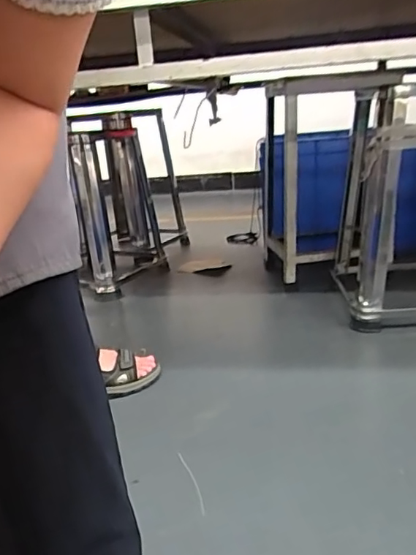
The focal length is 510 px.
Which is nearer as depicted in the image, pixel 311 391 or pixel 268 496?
pixel 268 496

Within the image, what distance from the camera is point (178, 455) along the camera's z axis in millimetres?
799

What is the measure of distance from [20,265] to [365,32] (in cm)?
180.0

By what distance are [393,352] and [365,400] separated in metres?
0.16

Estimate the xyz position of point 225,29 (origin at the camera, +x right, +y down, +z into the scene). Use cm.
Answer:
(7.3, -98.1, 221.6)

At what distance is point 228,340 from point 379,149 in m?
0.73

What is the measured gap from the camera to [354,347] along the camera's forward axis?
1.28 meters

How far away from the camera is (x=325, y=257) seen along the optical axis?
61.49 inches

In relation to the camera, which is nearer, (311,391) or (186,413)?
(186,413)

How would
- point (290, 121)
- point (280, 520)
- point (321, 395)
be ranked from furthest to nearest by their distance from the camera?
1. point (290, 121)
2. point (321, 395)
3. point (280, 520)

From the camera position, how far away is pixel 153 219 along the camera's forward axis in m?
1.90

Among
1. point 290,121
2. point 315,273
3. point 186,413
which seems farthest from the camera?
point 315,273

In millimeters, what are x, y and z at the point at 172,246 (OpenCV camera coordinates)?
(-158, -128, 2318)

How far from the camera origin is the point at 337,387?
4.021ft

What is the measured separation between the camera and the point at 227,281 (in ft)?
5.94

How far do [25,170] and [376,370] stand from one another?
111.2 centimetres

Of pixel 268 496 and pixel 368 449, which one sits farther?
pixel 368 449

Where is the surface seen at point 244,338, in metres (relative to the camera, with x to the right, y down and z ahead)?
(0.117, 0.197, 1.585)

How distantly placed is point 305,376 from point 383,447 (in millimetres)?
306

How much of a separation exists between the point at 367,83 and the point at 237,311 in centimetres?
74.0

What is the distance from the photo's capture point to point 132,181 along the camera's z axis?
77.56 inches

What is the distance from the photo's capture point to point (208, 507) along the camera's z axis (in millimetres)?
688

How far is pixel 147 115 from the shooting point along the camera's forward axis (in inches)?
85.78
